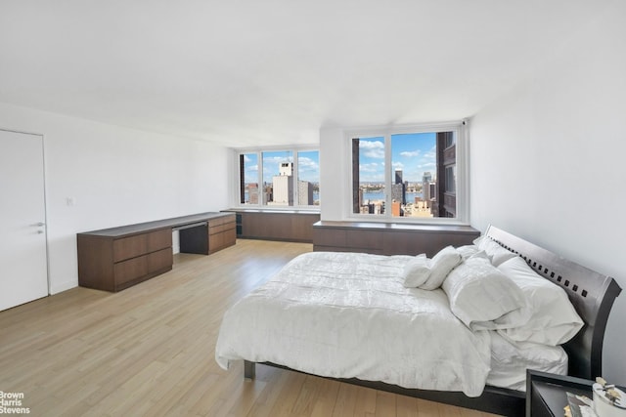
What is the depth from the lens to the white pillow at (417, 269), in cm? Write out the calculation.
Edge pixels: (416, 256), (416, 288)
Physical span across the view ≈ 26.9 cm
Span in pixels = 288 - 256 = 32 px
Focal length ≈ 270 px
Distance from the camera = focal length · physical span / span in pixels = 270 · 26.9 / 32 = 227.0 cm
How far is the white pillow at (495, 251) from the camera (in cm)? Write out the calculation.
Edge pixels: (475, 240), (508, 260)
Physical span across the view ≈ 35.3 cm
Span in pixels = √((508 - 475)² + (260 - 240)²) = 39 px
Distance from the camera = focal length · physical span / span in pixels = 270 · 35.3 / 39 = 244.4 cm
